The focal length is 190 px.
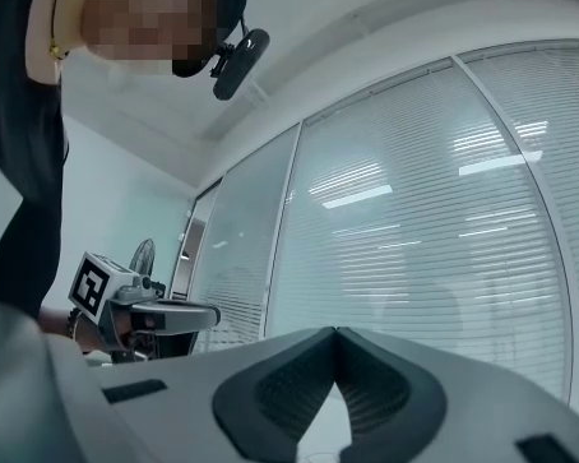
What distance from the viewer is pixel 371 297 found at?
1.868 feet

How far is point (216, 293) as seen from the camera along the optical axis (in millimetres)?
1267

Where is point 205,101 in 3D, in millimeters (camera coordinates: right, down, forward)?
(-1191, -1727, 2328)

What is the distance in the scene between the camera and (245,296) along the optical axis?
102.3 centimetres

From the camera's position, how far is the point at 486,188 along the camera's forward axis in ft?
1.301

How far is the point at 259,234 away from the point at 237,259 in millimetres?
228

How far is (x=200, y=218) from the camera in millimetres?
2595

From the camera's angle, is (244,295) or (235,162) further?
(235,162)

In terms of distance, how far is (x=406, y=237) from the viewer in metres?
0.554

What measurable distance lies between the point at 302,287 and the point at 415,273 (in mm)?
449

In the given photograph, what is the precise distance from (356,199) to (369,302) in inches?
16.36

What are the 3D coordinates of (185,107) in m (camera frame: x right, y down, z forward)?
(-1.557, -1.742, 2.455)

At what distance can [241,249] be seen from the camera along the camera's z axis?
3.961 ft

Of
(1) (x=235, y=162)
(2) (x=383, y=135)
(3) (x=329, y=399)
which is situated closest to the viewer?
(3) (x=329, y=399)

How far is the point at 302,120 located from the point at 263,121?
0.760 m

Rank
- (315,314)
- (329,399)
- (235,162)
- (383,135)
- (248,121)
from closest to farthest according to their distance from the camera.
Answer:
(329,399), (315,314), (383,135), (235,162), (248,121)

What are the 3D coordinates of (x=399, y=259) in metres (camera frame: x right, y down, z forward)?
(0.350, 0.091, 0.545)

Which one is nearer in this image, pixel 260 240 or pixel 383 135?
pixel 383 135

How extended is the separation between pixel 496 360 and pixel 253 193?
1478mm

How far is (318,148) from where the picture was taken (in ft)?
3.526

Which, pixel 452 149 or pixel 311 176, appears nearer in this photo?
pixel 452 149

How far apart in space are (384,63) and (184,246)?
2744 millimetres

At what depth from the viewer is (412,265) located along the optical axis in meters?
0.508
